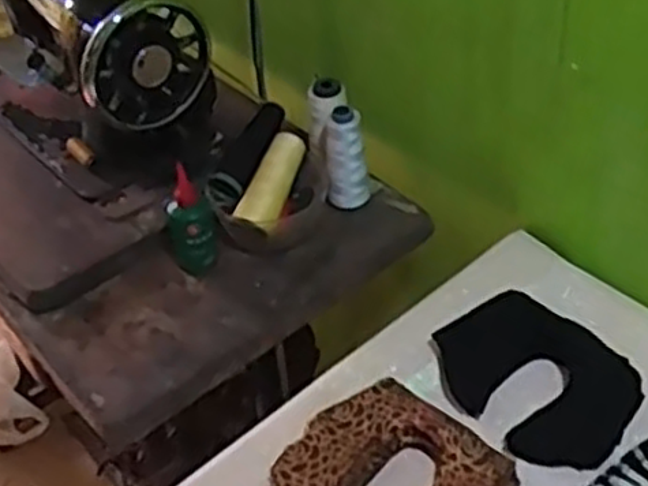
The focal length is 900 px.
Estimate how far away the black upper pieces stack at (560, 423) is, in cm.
74.3
